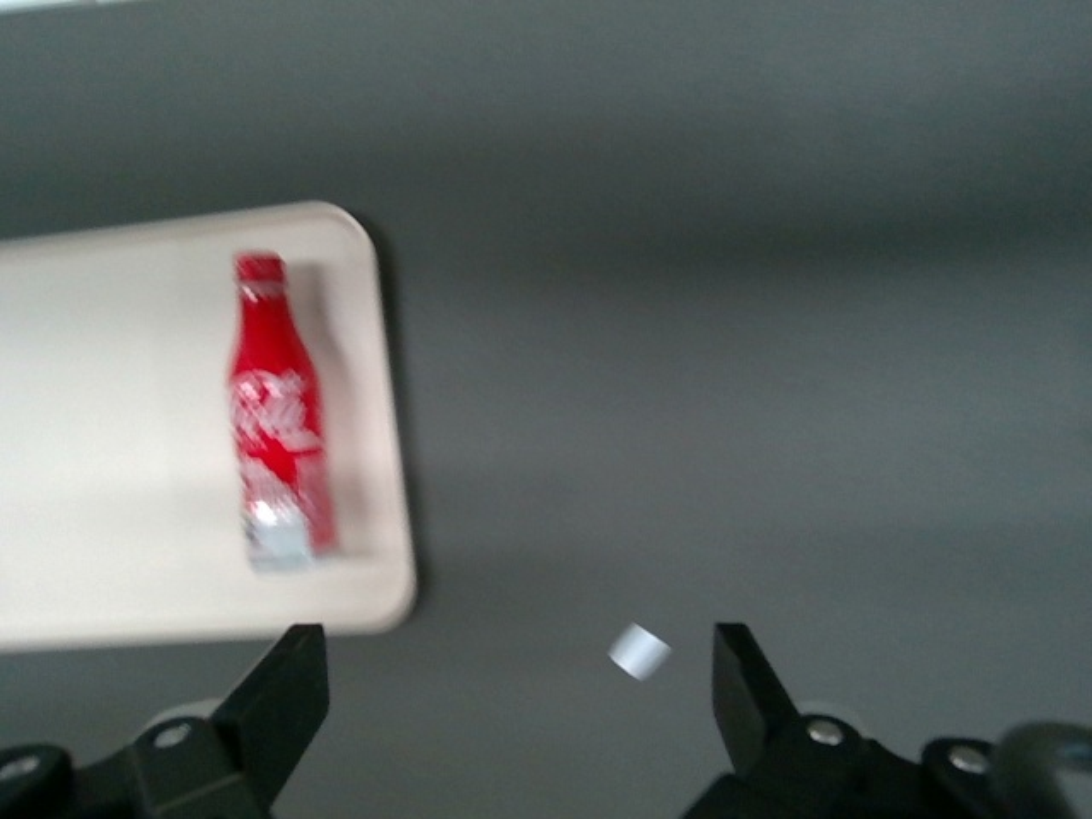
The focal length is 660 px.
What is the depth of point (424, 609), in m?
0.41
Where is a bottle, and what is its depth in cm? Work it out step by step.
Pixel: (290, 529)
Edges: (258, 253), (293, 567)
Span in the image = sqrt((293 - 258)^2 + (567 - 253)^2) = 316 px
Actual span ≈ 18.0 cm
Distance from the camera = focal length * actual span / span in the image = 660 * 18.0 / 316 = 37.6 cm
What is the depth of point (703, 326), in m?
0.39
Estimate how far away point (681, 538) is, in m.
0.40
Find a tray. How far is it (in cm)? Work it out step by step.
Pixel: (120, 478)
Edges: (187, 221), (209, 639)
Span in the image = sqrt((209 - 187)^2 + (639 - 221)^2) = 419 px
Actual span ≈ 27.0 cm
Distance from the camera = focal length * actual span / span in the image = 660 * 27.0 / 419 = 42.5 cm
